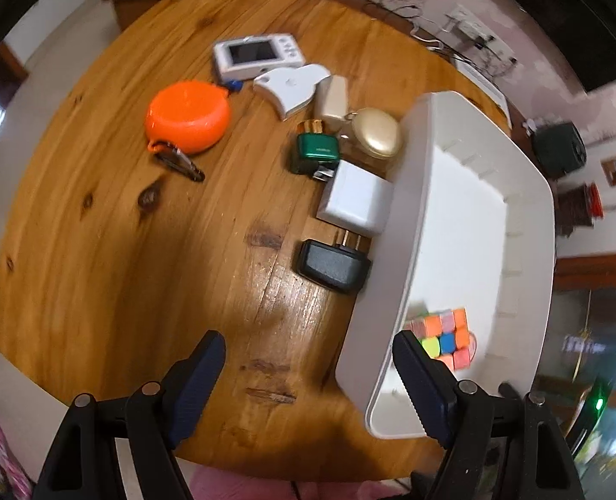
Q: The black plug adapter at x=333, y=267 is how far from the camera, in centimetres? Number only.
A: 21.6
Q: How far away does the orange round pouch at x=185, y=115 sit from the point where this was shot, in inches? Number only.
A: 6.8
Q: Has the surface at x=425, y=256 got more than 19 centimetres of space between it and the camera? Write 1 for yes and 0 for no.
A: 1
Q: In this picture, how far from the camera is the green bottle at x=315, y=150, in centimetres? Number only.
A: 20.6
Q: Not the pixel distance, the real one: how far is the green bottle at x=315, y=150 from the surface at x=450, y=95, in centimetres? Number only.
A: 15.9
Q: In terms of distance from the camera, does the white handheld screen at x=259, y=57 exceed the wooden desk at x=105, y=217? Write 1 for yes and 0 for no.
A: 1
